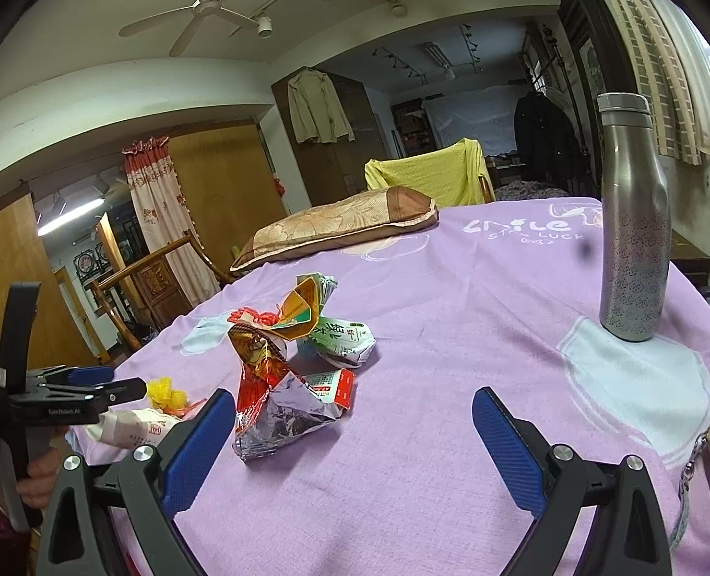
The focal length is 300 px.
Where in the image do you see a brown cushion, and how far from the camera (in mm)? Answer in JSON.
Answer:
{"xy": [339, 221], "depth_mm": 739}

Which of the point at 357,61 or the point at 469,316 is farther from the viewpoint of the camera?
the point at 357,61

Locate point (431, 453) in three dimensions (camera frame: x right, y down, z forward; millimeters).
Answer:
(49, 104, 162)

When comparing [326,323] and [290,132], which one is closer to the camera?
[326,323]

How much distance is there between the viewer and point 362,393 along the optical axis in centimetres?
23.4

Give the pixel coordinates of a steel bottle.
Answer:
(634,221)

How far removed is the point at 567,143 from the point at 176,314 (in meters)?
2.66

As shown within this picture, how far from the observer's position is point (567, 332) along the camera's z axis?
211mm

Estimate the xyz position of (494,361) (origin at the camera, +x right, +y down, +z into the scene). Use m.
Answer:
(0.114, 0.058, 0.217)

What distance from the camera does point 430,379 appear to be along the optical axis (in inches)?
8.83

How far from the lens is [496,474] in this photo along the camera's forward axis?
0.13m

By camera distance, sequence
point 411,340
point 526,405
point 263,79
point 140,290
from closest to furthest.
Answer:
point 526,405
point 411,340
point 140,290
point 263,79

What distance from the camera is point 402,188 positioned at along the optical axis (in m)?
0.75

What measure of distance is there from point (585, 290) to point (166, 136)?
2.47m

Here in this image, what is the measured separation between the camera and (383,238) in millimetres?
707

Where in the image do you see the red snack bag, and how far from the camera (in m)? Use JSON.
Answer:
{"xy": [267, 389], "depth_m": 0.189}

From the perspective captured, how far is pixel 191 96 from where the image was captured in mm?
1584

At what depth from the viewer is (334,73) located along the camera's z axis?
8.503 feet

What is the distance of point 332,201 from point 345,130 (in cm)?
66.2

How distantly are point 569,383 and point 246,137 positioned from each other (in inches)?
114.66
